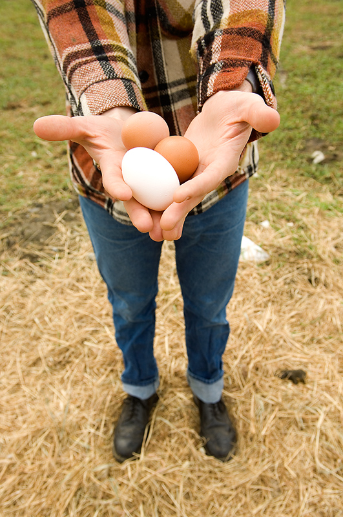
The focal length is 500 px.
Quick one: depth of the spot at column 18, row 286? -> about 2.08m
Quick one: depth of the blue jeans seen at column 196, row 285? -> about 1.29m
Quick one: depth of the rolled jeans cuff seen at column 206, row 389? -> about 1.52m
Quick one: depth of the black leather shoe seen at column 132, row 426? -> about 1.55m
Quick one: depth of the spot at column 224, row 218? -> about 1.18m
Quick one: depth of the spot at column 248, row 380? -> about 1.70m
